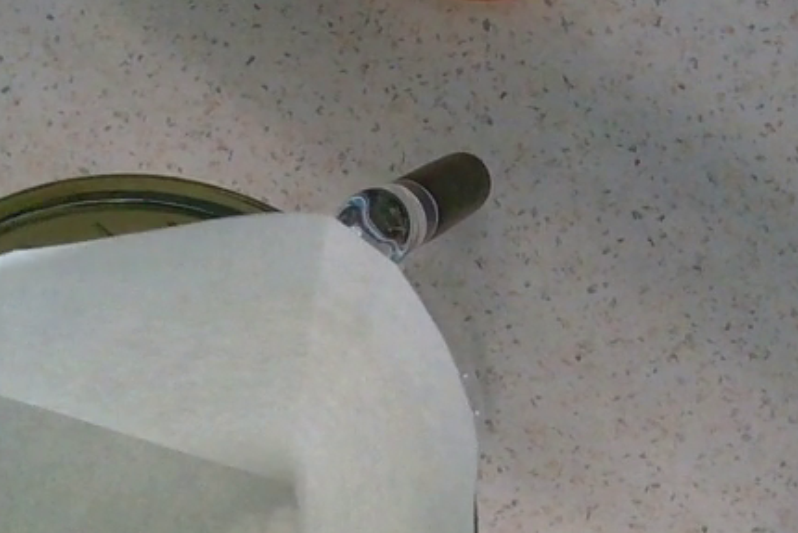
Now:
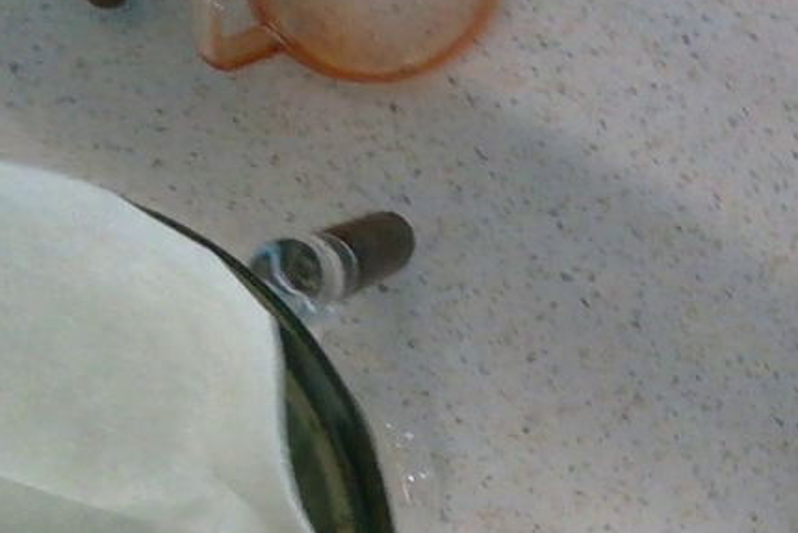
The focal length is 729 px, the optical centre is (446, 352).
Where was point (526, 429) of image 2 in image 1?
[578, 357]
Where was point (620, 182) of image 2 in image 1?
[703, 125]
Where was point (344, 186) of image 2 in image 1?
[430, 101]
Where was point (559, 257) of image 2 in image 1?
[632, 194]
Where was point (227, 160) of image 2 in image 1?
[319, 64]
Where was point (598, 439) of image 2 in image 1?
[645, 373]
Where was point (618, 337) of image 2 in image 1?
[679, 278]
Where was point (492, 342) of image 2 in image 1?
[557, 270]
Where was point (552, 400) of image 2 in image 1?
[606, 331]
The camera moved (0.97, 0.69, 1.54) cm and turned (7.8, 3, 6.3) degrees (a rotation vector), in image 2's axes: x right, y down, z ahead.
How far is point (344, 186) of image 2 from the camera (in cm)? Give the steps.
Same point in image 1: (430, 101)
Lens distortion: small
Corrected for the turn = (430, 101) rotated by (-7.8, -3, -6.3) degrees = (372, 212)
Shift in x = 372 - 344 = 28 px
Pixels from centre = 372 - 446 = -74 px
Depth = (focal length × move right - pixels from centre × move ahead) / shift = (729 × 0.97 - (-74) × 1.54) / 28 = (707.13 - (-113.96)) / 28 = 821.09 / 28 = 29.3 cm
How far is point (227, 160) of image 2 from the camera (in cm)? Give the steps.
Same point in image 1: (319, 64)
Lens distortion: small
Corrected for the turn = (319, 64) rotated by (-7.8, -3, -6.3) degrees = (261, 188)
Shift in x = 261 - 227 = 34 px
Pixels from centre = 261 - 446 = -185 px
Depth = (focal length × move right - pixels from centre × move ahead) / shift = (729 × 0.97 - (-185) × 1.54) / 34 = (707.13 - (-284.9)) / 34 = 992.03 / 34 = 29.2 cm
